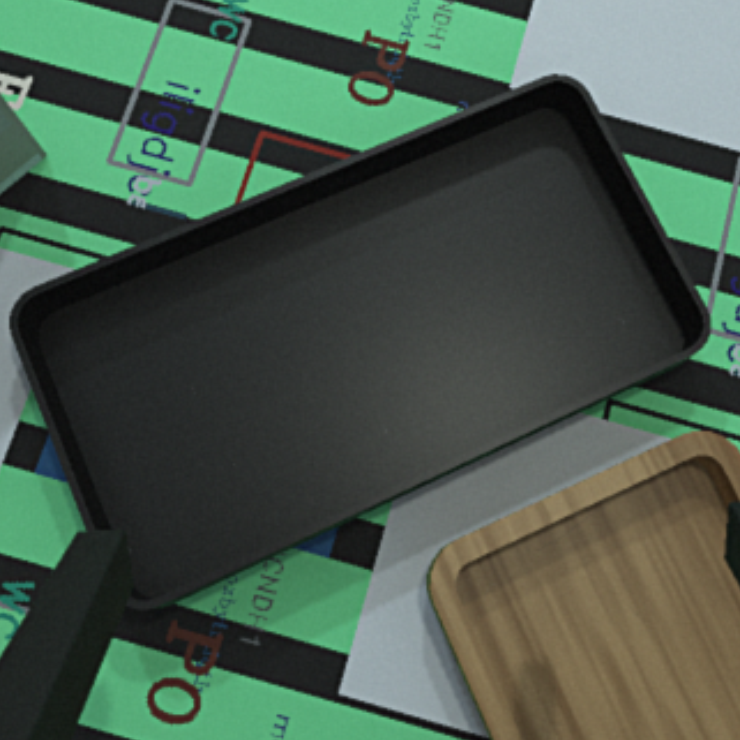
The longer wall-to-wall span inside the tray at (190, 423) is 0.16m.
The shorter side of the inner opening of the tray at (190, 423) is 0.08m.
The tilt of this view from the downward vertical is 11°.
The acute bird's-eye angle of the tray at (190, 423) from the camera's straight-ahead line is 66°.
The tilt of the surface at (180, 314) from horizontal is 0°.
